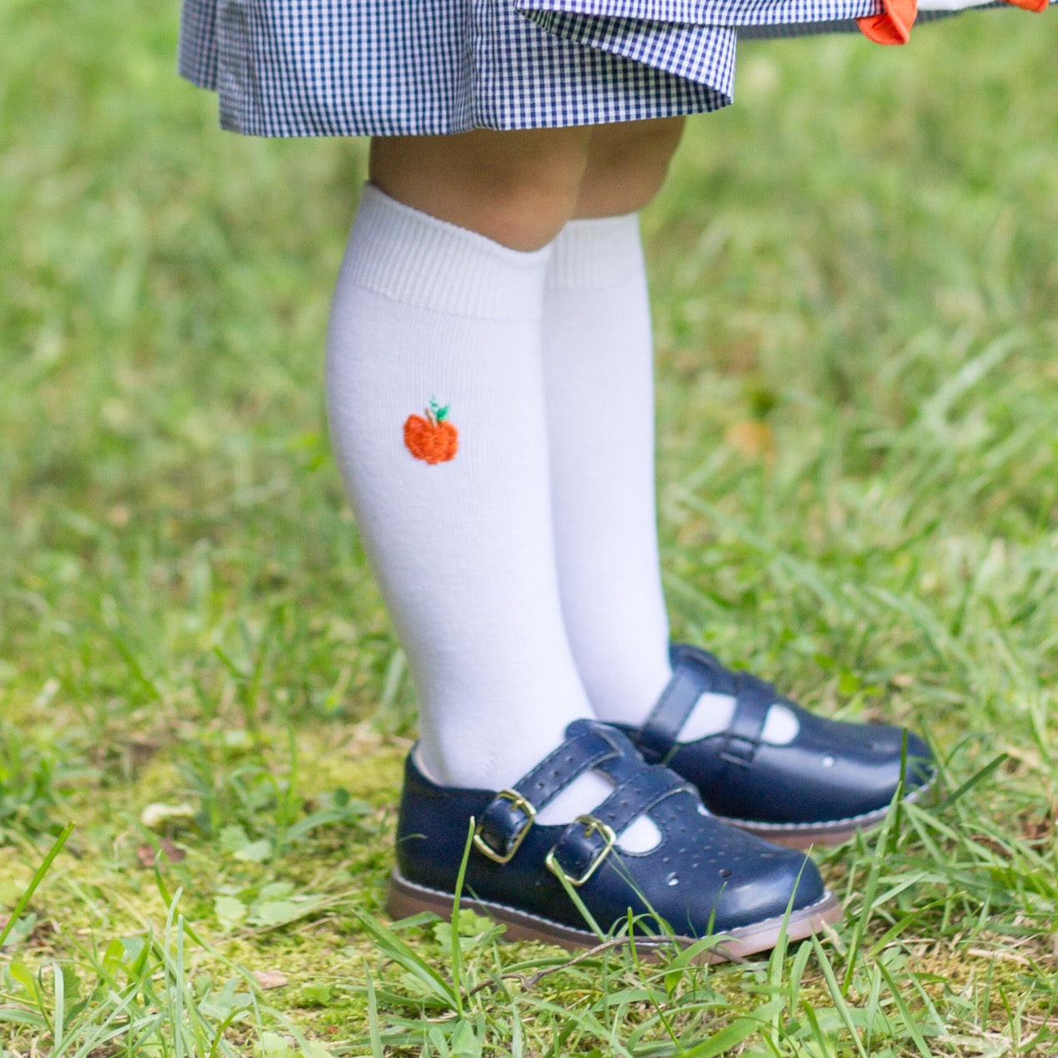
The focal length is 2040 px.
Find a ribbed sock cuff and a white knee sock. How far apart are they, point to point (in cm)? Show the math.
Ribbed sock cuff: at (439, 262), depth ≈ 71.5 cm
White knee sock: at (454, 488), depth ≈ 72.2 cm
Offset in the image plane ≈ 7.9 cm
Depth offset = 72.2 - 71.5 = 0.7 cm
Total distance = √(offset in the image plane² + depth offset²) = √(7.9² + 0.7²) = 7.9 cm
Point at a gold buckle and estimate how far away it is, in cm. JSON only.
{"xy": [602, 855], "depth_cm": 73.7}
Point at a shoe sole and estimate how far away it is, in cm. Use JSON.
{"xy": [577, 939], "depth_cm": 74.6}
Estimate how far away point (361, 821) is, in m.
0.858
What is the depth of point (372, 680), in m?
0.971
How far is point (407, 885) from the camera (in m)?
0.778
